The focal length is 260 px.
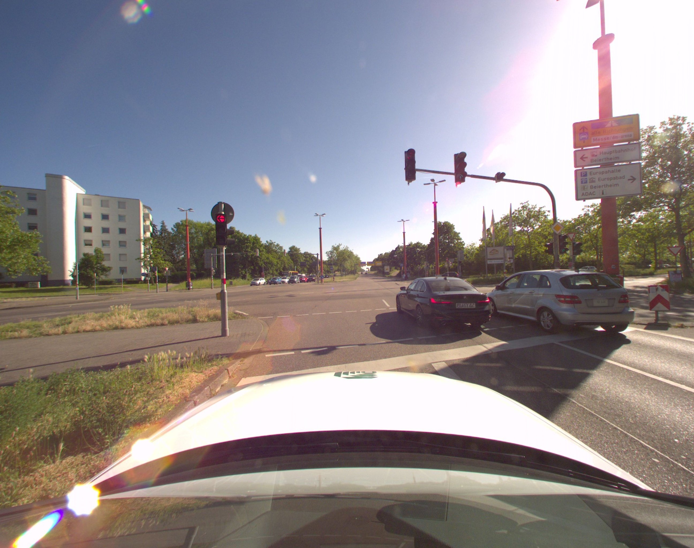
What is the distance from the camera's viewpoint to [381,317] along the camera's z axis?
9.35m

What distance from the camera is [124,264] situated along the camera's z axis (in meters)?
55.5

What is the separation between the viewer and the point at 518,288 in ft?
25.7

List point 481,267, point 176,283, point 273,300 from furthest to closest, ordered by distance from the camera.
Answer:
1. point 481,267
2. point 176,283
3. point 273,300

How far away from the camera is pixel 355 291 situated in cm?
2311

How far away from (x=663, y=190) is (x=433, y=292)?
96.2 feet

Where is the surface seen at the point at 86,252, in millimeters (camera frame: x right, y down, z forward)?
(-53812, -4062, 52549)

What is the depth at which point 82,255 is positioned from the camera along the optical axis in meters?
52.3

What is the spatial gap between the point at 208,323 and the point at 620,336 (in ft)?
37.7

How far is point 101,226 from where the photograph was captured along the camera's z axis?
177 ft

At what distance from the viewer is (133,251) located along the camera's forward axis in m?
56.3

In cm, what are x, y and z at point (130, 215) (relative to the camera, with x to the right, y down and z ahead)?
(-4791, -1226, 5627)

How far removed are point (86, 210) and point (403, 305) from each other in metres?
71.8

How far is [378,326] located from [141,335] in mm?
6629

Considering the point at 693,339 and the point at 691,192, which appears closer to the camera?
the point at 693,339

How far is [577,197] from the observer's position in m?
9.73

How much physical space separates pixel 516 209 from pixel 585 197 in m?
30.9

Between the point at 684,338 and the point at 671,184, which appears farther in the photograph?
the point at 671,184

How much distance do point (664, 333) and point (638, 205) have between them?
24738mm

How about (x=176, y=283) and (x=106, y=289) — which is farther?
(x=176, y=283)

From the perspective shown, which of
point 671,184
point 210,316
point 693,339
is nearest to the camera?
point 693,339

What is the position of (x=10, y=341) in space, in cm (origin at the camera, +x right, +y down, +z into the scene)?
(-954, 190, 725)

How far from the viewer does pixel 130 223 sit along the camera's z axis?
56.2 m
